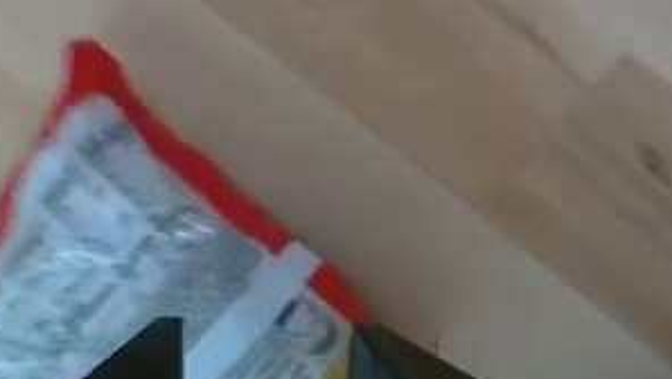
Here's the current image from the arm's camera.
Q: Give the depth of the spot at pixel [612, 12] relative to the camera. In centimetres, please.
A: The distance between the lens and the spot at pixel [612, 12] is 15.9 centimetres.
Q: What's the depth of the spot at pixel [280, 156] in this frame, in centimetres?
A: The distance from the camera to the spot at pixel [280, 156] is 17.3 centimetres.
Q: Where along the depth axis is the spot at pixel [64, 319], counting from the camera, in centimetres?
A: The range from the camera to the spot at pixel [64, 319] is 15.4 centimetres.
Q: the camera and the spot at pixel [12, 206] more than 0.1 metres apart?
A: yep
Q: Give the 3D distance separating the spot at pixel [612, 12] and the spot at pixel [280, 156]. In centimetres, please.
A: A string stretched from the spot at pixel [612, 12] to the spot at pixel [280, 156] would measure 7.3 centimetres.
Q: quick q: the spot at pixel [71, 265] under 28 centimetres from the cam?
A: yep
